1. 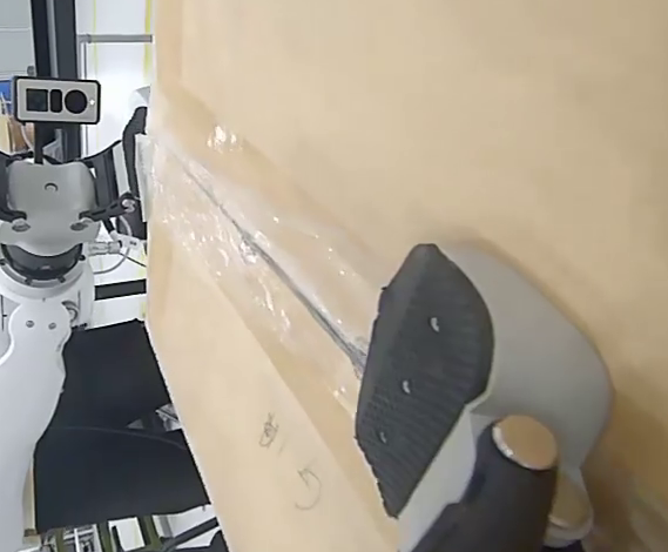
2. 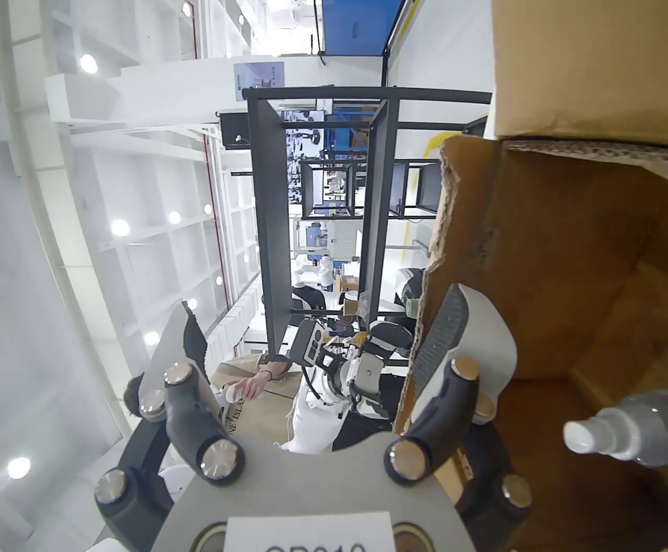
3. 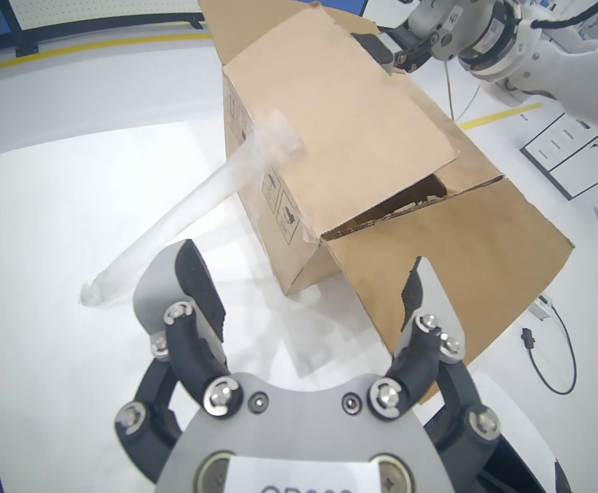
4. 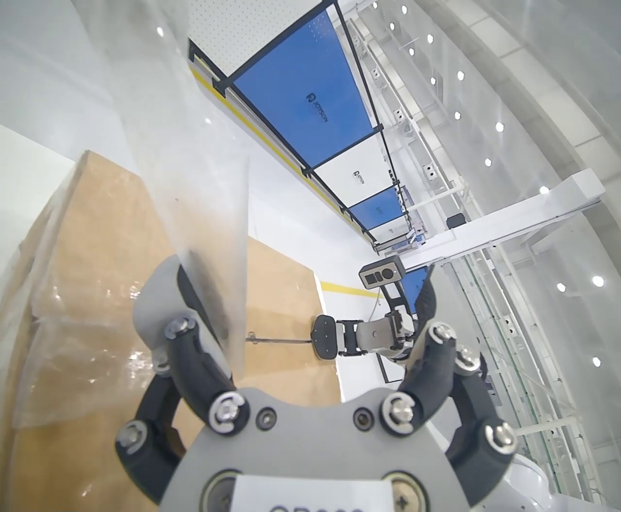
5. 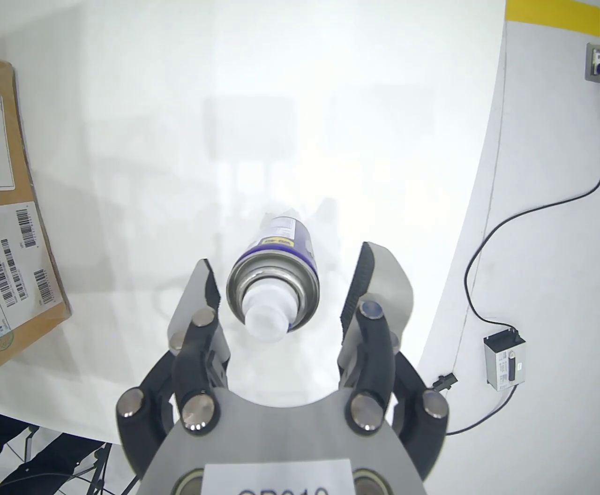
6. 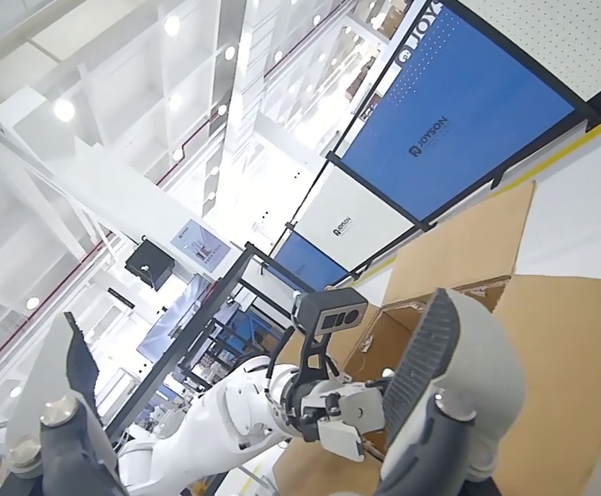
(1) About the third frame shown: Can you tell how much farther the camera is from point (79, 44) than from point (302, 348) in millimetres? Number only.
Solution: 1027
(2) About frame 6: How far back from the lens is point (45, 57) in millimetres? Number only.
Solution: 2841
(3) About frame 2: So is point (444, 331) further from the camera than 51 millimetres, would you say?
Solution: Yes.
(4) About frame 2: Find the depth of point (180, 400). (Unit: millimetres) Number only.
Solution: 68
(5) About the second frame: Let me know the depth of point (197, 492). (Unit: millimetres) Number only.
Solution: 51
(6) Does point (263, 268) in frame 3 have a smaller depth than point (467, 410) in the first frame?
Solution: No.
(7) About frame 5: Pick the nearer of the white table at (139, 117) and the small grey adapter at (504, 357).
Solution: white table
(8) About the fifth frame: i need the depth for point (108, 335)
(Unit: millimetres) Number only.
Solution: 231
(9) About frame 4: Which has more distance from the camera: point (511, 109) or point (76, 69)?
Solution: point (511, 109)
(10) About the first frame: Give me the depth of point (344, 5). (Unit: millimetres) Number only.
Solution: 131
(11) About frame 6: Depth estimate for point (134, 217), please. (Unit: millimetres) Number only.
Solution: 3987
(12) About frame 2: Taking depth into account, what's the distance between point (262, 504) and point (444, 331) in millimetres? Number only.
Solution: 70
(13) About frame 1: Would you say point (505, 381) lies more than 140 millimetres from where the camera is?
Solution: No.
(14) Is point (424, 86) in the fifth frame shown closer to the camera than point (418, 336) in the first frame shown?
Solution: No.
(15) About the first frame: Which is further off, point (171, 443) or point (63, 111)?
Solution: point (171, 443)
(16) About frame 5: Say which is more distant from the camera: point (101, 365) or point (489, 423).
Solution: point (489, 423)
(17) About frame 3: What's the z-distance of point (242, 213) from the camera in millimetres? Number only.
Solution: 351
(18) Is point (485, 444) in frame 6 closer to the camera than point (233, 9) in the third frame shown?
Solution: Yes.
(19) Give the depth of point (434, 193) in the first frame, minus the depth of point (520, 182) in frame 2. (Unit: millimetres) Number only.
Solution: -53
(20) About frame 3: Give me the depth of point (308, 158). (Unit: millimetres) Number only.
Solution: 191
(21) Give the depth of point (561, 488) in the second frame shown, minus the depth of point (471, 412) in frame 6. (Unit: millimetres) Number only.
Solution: 96
